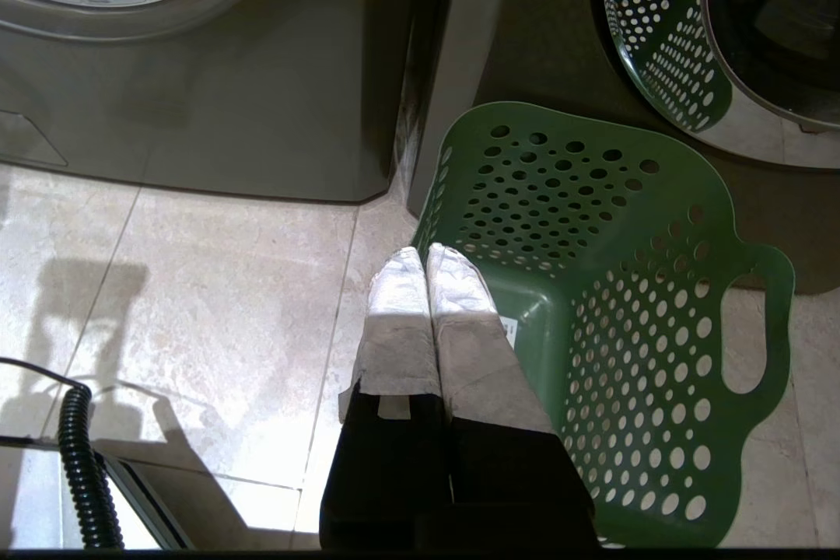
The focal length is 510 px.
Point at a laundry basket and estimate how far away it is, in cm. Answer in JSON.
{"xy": [579, 203], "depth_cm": 58.4}
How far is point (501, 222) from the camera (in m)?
0.65
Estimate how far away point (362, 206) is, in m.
0.77
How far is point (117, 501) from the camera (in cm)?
38.2
